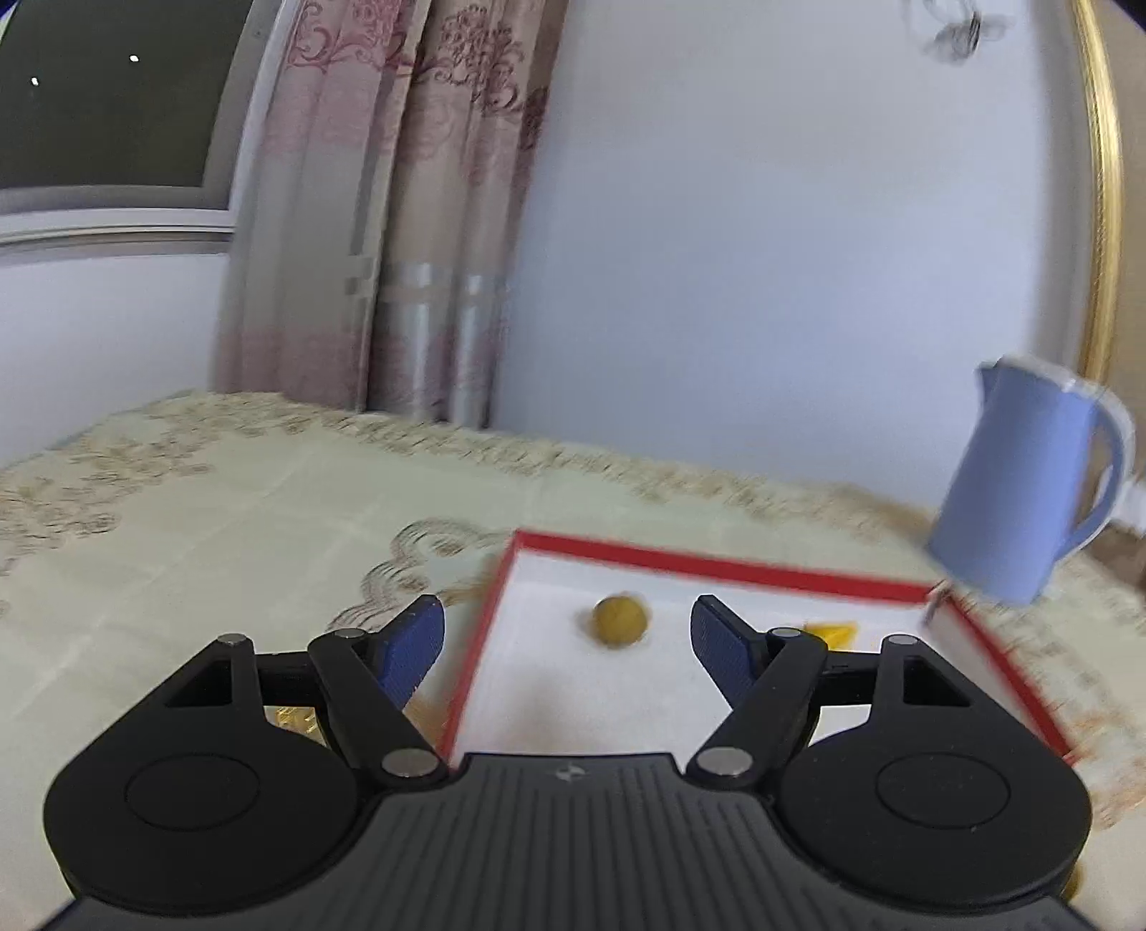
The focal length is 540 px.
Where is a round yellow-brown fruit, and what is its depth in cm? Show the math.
Pixel: (618, 615)
Endpoints: (592, 620), (647, 620)
Span in the image = 647 - 592 = 55 px
True span: about 2.9 cm
Depth = focal length * true span / span in the image = 540 * 2.9 / 55 = 28.5 cm
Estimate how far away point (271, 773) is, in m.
0.053
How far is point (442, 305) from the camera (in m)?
0.906
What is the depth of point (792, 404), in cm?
108.7
